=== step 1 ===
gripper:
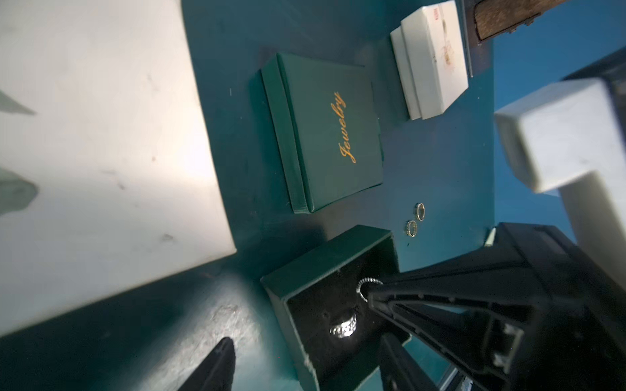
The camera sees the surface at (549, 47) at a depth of 46.3 cm.
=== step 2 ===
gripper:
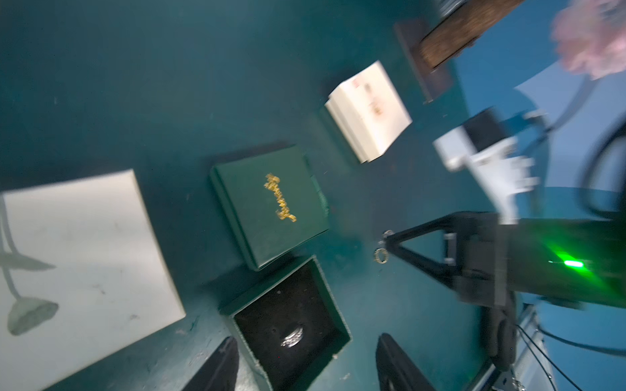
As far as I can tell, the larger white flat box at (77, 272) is 10.5 cm from the camera.
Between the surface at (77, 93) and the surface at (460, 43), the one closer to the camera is the surface at (77, 93).
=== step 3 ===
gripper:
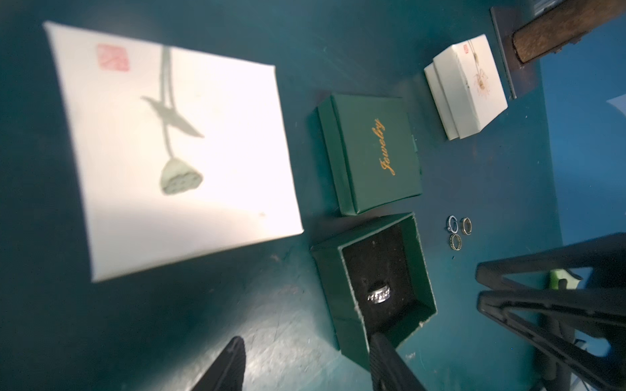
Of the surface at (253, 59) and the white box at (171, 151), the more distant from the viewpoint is the surface at (253, 59).
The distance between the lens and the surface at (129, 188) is 9.2 cm.
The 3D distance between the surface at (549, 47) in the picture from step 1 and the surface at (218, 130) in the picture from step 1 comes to 66.3 cm.
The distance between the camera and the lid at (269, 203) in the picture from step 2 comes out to 18.1 cm.
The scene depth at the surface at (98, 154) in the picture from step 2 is 14.7 cm.
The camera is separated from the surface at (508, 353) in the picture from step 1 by 9.8 cm.
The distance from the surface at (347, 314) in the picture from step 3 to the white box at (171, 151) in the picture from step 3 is 13.5 cm.
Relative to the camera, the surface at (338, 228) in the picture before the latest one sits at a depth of 24.5 cm.
